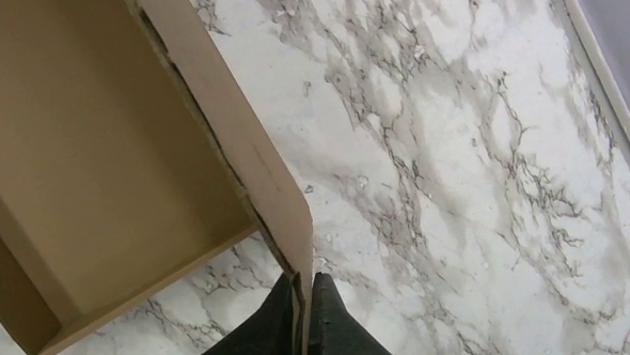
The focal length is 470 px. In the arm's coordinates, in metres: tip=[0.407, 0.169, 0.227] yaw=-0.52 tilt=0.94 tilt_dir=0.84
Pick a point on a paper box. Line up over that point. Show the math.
Paper box: pixel (74, 148)
Going straight down, the gripper lands at: (246, 258)
Error right in the picture ≈ -0.119 m
Error up in the picture ≈ 0.079 m
Picture right, in the arm's axes = (cos(yaw), sin(yaw)) = (cos(-0.52), sin(-0.52)) = (0.868, -0.497)
Picture up, in the arm's axes = (-sin(yaw), cos(yaw)) = (0.497, 0.868)
Move = error right · picture right + error up · picture up = -0.119 · (0.868, -0.497) + 0.079 · (0.497, 0.868) = (-0.064, 0.128) m
New position = tip + move = (0.407, 0.169) + (-0.064, 0.128) = (0.343, 0.297) m
Length of the move = √((-0.064)² + 0.128²) = 0.143 m
Lined up before the move (within 0.02 m)? 0.143 ≥ 0.02, so no
